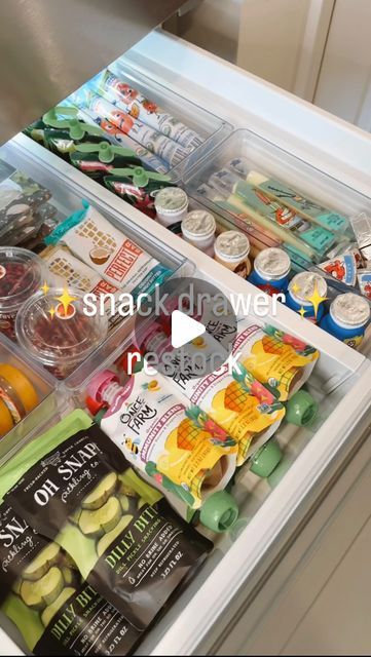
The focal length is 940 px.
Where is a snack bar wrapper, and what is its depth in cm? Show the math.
Location: (108, 252)
Endpoints: (63, 222), (159, 282)
Span in pixels = √((159 - 63)² + (282 - 222)²) = 113 px
Real span ≈ 13.6 cm
Distance = focal length × real span / span in pixels = 940 × 13.6 / 113 = 113.1 cm
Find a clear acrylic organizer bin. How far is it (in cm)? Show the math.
Location: (178, 111)
Endpoints: (119, 58), (213, 148)
Span in pixels = √((213 - 119)² + (148 - 58)²) = 130 px
Real span ≈ 17.5 cm
Distance = focal length × real span / span in pixels = 940 × 17.5 / 130 = 126.5 cm
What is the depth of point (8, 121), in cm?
101.8
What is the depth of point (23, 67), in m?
0.996
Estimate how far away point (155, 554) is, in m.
0.960
